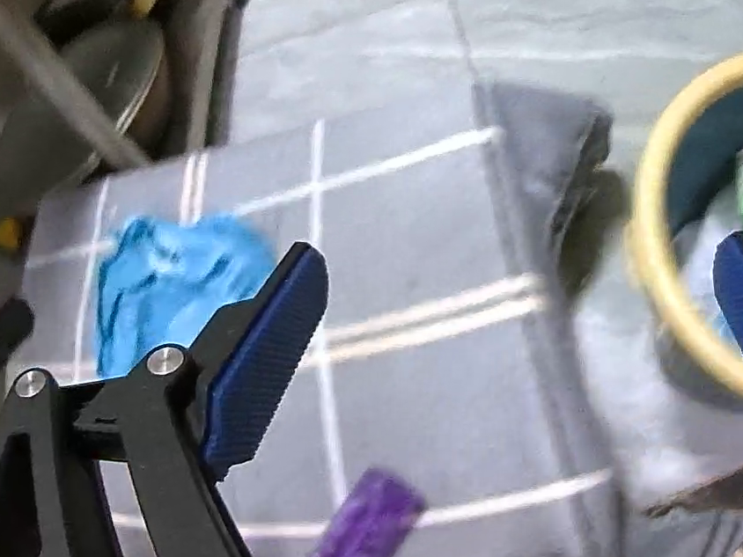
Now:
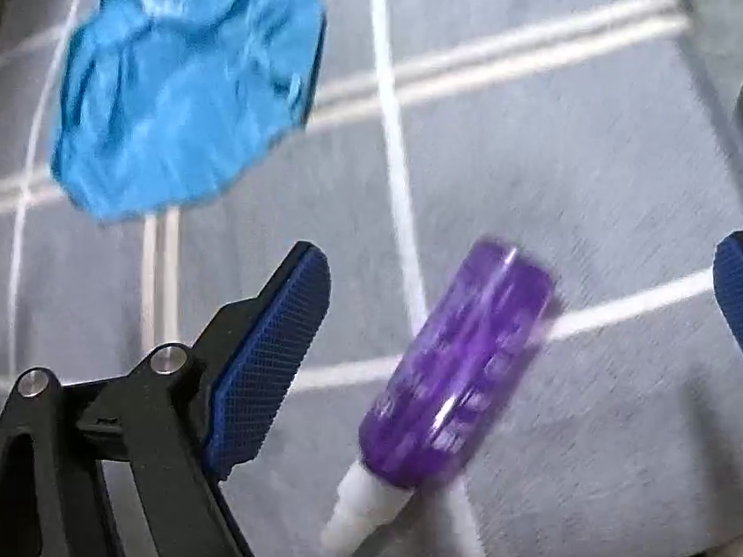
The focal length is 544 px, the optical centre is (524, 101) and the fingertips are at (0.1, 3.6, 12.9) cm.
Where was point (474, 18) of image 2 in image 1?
[382, 294]
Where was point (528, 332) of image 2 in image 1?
[396, 523]
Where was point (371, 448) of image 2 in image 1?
out of view
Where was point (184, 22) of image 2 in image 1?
[181, 278]
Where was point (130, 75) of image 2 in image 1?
[147, 314]
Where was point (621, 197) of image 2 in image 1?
[470, 438]
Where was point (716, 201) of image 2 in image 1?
[536, 445]
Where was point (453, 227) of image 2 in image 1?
[361, 449]
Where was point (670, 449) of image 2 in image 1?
out of view
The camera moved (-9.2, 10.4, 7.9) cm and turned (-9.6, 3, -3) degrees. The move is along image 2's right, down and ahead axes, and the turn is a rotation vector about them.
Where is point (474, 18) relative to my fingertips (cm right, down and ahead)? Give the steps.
Match in image 1: (382, 294)
Lens distortion: too large to triangulate
Depth ≈ 25.8 cm
Right of the camera = (x - centre x) · depth / focal length = (474 - 524) · 25.8 / 544 = -2.4 cm
Down from the camera = (y - centre y) · depth / focal length = (18 - 101) · 25.8 / 544 = -3.9 cm
Offset = (right, down, depth) - fingertips = (-2.4, -3.9, 25.8) - (0.1, 3.6, 12.9) = (-2.5, -7.5, 12.9) cm
Between the fingers? no
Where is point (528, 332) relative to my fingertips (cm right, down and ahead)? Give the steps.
Match in image 1: (396, 523)
Lens distortion: too large to triangulate
Depth ≈ 16.8 cm
Right of the camera ≈ 0.1 cm
Down from the camera ≈ 7.6 cm
Offset = (right, down, depth) - fingertips = (0.1, 7.6, 16.8) - (0.1, 3.6, 12.9) = (0.0, 4.0, 3.9) cm
Between the fingers? no
